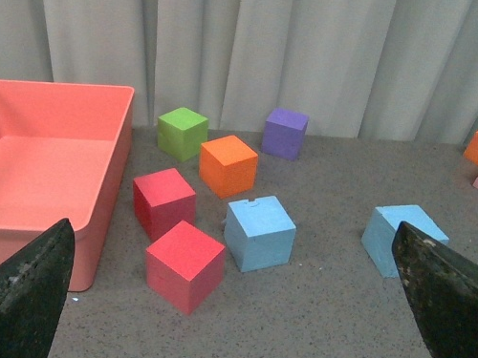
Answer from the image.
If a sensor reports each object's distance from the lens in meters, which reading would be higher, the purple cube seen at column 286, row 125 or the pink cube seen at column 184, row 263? the purple cube
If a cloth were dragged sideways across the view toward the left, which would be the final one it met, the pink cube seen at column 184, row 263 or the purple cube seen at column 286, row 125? the pink cube
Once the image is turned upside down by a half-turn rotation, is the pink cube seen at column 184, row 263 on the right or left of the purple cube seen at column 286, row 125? right
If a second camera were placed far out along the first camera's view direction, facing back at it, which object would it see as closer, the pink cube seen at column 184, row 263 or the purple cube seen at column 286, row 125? the purple cube
